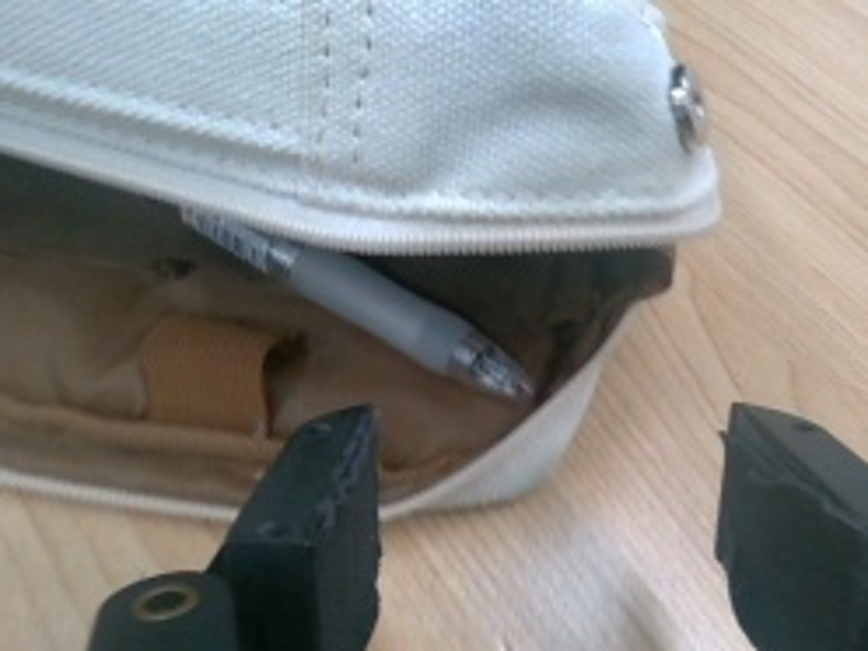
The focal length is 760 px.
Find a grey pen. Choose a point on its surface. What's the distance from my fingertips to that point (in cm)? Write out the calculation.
Where the fingertips would meet: pixel (545, 463), depth ≈ 11.2 cm
Grey pen: pixel (376, 306), depth ≈ 14.6 cm
Ahead = object depth - fingertip depth = 14.6 - 11.2 = 3.4 cm
Right of the fingertips ≈ -3.0 cm
Down from the fingertips ≈ -2.8 cm
Total distance = √(ahead² + right² + down²) = √(3.4² + (-3.0)² + (-2.8)²) = 5.3 cm
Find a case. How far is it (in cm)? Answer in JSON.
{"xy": [271, 89], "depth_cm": 9.3}
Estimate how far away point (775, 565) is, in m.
0.087
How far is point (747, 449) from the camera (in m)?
0.093
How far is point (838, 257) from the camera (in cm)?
17.3
